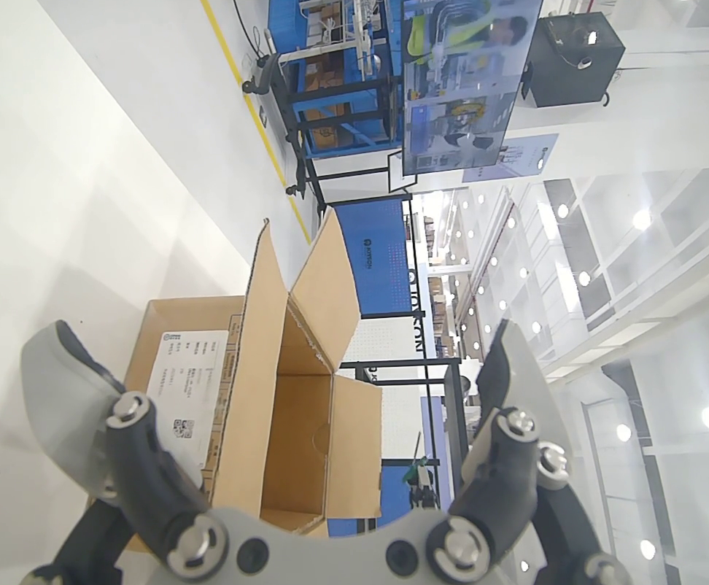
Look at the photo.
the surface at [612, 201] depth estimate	465.3 centimeters.
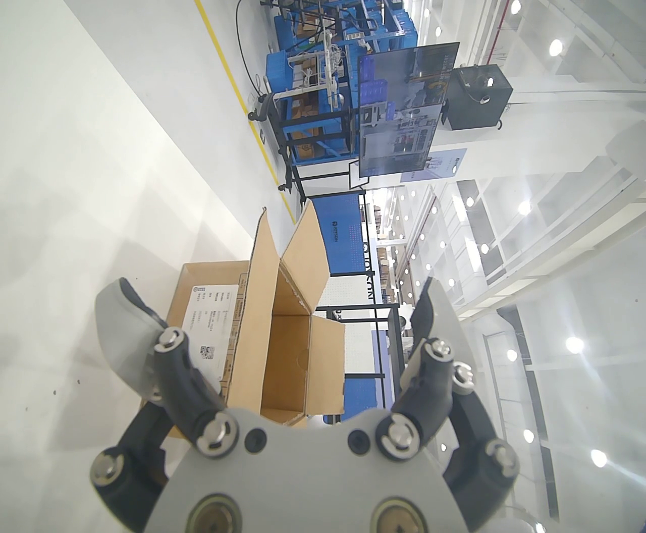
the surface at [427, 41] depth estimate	408.9 centimeters.
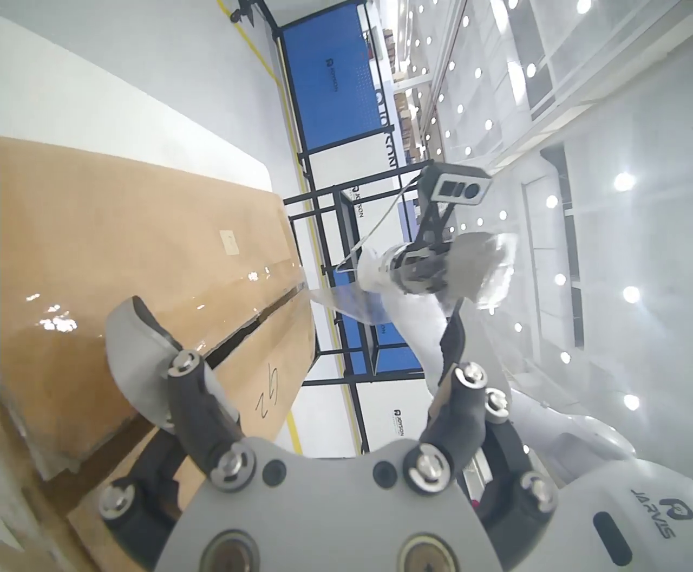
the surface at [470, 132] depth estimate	445.0 centimeters.
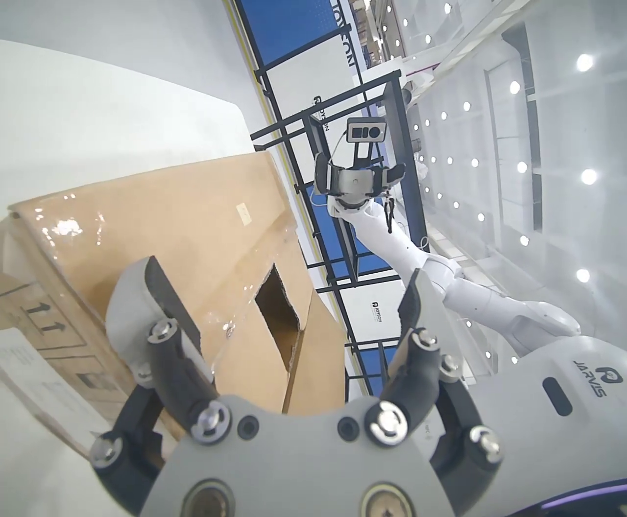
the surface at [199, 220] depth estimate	16.1 centimeters.
